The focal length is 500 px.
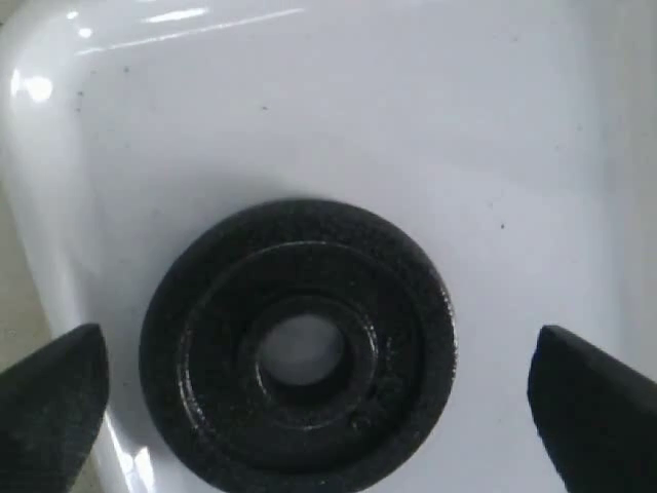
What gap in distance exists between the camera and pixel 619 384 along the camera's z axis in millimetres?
90

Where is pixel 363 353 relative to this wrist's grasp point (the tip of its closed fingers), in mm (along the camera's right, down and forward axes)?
(11, 5, 24)

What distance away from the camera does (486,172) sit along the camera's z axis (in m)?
0.156

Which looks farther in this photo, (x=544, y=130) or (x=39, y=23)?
(x=544, y=130)

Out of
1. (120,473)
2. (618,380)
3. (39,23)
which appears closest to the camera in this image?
(618,380)

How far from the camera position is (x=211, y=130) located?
5.59 inches

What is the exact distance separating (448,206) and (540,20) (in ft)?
0.198

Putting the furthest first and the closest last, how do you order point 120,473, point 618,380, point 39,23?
point 120,473 > point 39,23 > point 618,380

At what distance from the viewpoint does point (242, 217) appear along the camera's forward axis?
0.136 metres

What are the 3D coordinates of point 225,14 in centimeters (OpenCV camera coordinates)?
(-2.7, -5.6, 13.6)

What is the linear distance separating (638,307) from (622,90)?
0.233 feet

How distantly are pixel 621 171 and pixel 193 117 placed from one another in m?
0.132

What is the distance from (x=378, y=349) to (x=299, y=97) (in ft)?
0.250

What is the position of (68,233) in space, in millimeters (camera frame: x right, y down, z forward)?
(-71, 2, 140)

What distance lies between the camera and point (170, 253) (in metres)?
0.146

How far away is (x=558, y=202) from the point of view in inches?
6.33

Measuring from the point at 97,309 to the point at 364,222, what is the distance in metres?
0.080

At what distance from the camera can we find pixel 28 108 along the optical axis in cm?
13.4

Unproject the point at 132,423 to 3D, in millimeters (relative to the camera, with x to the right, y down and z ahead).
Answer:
(-57, 59, 150)

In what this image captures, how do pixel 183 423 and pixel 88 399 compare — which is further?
pixel 183 423

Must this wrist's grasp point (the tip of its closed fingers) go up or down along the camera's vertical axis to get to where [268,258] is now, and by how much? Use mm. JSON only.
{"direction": "up", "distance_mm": 23}

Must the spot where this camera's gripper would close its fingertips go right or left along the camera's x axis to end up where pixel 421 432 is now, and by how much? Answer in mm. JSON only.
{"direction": "right", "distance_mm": 28}

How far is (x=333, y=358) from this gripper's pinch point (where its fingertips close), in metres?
0.037

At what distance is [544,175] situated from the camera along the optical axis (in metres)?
0.159

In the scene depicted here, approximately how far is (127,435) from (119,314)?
0.037 meters

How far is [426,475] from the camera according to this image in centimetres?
17.0

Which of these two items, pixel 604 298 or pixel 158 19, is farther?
pixel 604 298
